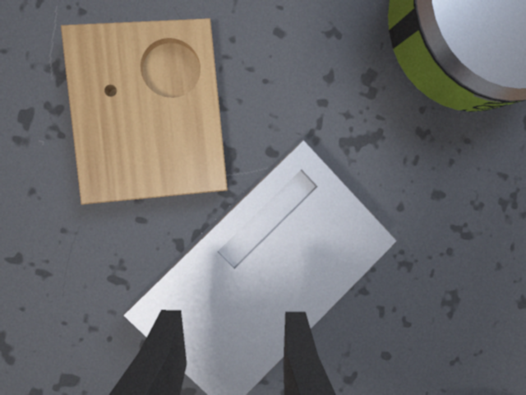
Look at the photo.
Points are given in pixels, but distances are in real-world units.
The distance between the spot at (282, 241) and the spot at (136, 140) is 7.4 cm.
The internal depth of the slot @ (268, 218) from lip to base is 0.5 cm.
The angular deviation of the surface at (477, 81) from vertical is 45°.
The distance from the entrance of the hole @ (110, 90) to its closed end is 0.8 cm.
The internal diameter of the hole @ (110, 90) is 0.5 cm.
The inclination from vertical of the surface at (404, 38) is 0°.
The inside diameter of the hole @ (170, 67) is 2.5 cm.
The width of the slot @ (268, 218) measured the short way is 1.0 cm.
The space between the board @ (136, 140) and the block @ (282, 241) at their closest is 0.6 cm.
